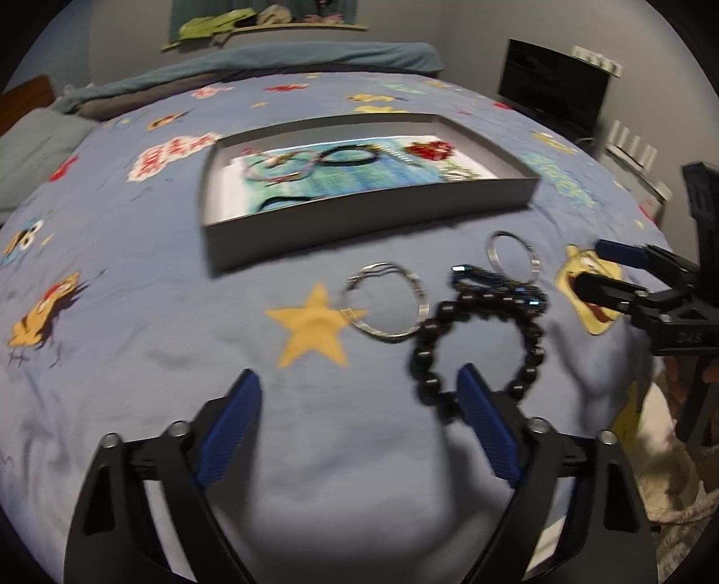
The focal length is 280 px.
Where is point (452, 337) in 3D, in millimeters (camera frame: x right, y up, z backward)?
(53, -23, -150)

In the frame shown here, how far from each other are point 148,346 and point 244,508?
101 mm

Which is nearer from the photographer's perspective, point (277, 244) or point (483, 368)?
point (483, 368)

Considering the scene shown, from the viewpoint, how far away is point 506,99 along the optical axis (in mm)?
1257

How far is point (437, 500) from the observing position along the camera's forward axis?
0.326 ft

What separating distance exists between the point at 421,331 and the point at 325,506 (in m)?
0.100

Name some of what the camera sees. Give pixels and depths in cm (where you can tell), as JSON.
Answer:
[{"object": "silver bangle", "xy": [387, 336]}, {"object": "small silver ring", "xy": [490, 252]}, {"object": "grey tray", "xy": [360, 216], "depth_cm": 17.2}, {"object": "black bead bracelet", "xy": [425, 335]}, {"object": "dark screen", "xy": [553, 90]}, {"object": "blue beaded bracelet", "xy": [499, 288]}]

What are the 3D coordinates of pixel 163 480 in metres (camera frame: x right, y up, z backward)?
(-0.047, -0.045, -0.043)

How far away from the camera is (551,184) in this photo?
0.299 meters

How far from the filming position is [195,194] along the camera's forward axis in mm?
223

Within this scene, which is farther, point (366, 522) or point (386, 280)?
point (386, 280)

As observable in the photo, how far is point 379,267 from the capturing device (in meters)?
0.170

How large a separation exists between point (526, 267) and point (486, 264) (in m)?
0.038

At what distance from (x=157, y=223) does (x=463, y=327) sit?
261 millimetres

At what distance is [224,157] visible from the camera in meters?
0.258

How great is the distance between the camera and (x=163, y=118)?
1.502 ft

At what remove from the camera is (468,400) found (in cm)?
9.9

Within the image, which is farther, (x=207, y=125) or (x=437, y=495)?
(x=207, y=125)
